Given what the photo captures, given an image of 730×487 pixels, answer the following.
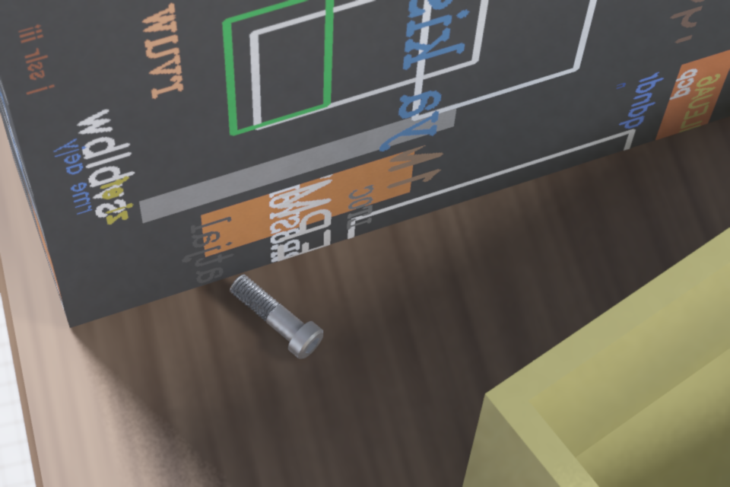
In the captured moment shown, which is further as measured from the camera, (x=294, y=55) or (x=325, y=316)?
(x=325, y=316)

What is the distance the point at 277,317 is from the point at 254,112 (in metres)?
0.07

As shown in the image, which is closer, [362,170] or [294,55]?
[294,55]

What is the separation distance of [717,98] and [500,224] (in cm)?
6.7

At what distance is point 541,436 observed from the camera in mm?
354

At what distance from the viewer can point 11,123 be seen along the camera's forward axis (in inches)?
14.49

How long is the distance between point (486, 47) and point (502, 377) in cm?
8.9

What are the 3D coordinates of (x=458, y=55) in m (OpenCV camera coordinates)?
(0.021, -0.042, 0.397)

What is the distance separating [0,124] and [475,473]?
0.547 ft

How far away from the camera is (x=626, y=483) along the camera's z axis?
0.43 m

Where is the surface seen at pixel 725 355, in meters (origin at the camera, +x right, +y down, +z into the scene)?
(0.091, 0.028, 0.443)

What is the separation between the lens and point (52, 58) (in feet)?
1.12

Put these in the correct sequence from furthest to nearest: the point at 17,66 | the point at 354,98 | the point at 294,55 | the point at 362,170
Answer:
the point at 362,170 > the point at 354,98 > the point at 294,55 > the point at 17,66

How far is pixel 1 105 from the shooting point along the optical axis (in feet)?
1.32

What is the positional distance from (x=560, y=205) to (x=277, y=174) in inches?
3.49

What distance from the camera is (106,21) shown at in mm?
337

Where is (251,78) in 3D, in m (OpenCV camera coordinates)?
(-0.024, -0.035, 0.373)

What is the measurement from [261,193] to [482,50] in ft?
0.21

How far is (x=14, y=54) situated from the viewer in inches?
13.20

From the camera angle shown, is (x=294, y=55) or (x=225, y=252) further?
(x=225, y=252)

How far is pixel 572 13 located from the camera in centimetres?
39.9

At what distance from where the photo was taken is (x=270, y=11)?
0.35 m

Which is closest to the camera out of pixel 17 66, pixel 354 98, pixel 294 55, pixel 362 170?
pixel 17 66
